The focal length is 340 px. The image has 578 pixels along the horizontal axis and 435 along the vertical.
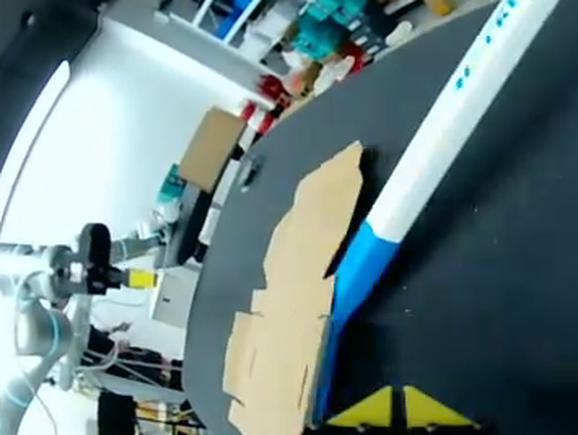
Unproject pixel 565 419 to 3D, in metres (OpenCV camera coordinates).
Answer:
(0.150, 0.116, 0.120)

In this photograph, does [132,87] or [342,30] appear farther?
[132,87]

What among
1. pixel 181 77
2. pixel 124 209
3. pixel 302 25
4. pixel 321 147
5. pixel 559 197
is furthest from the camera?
pixel 181 77

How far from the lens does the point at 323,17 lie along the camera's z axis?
2304 mm

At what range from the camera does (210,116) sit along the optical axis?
1.504 m

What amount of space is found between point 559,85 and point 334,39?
263.6 centimetres

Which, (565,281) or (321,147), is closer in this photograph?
(565,281)

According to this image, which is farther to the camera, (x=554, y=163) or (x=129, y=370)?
(x=129, y=370)

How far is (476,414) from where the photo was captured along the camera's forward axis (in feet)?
0.566

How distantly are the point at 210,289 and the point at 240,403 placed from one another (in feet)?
1.207

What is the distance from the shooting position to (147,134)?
3.258 metres

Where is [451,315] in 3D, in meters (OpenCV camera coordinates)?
(0.119, 0.073, 0.225)

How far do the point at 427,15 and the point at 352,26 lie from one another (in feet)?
1.853

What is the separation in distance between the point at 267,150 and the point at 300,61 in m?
2.777

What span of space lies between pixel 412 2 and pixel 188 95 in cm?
238.5

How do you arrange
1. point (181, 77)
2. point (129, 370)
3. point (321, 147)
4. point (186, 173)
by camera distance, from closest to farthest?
point (321, 147)
point (186, 173)
point (129, 370)
point (181, 77)

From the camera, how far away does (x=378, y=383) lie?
0.259 meters

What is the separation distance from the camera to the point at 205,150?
4.891 feet

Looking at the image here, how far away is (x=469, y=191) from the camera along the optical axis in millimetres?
257

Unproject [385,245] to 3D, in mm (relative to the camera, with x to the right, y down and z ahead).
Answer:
(75, 22, 259)

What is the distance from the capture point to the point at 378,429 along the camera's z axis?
67mm

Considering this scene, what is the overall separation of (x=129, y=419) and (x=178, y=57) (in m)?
3.248

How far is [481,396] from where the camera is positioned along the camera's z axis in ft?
0.577
